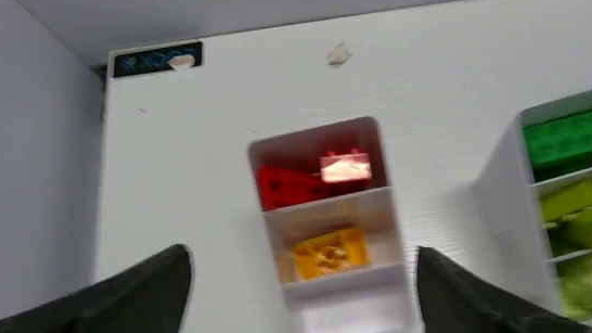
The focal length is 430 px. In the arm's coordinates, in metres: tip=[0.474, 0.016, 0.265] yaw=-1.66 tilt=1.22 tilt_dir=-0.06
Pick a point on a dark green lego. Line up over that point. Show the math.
Dark green lego: at (557, 141)
Where the gripper would land: (339, 316)
Gap right in the image: about 0.164 m
Gap up in the image: about 0.110 m
Image right, in the arm's axes = (cos(yaw), sin(yaw)) = (cos(-1.66), sin(-1.66)) = (-0.089, -0.996)
Image up, in the arm's axes = (-sin(yaw), cos(yaw)) = (0.996, -0.089)
Move = gap right * image right + gap up * image up = 0.164 * (-0.089, -0.996) + 0.110 * (0.996, -0.089) = (0.095, -0.173) m
New position = tip + move = (0.474, 0.016) + (0.095, -0.173) = (0.569, -0.157) m
Distance to move = sqrt(0.095^2 + (-0.173)^2) = 0.197 m
Already lined up (within 0.02 m)? 0.197 >= 0.02, so no
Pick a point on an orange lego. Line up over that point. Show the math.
Orange lego: at (338, 252)
Where the gripper would land: (339, 316)
Gap right in the image: about 0.003 m
Gap up in the image: about 0.048 m
Image right, in the arm's axes = (cos(yaw), sin(yaw)) = (cos(-1.66), sin(-1.66)) = (-0.089, -0.996)
Image up, in the arm's axes = (-sin(yaw), cos(yaw)) = (0.996, -0.089)
Move = gap right * image right + gap up * image up = 0.003 * (-0.089, -0.996) + 0.048 * (0.996, -0.089) = (0.048, -0.007) m
New position = tip + move = (0.474, 0.016) + (0.048, -0.007) = (0.522, 0.009) m
Distance to move = sqrt(0.048^2 + (-0.007)^2) = 0.049 m
Already lined up (within 0.02 m)? 0.049 >= 0.02, so no
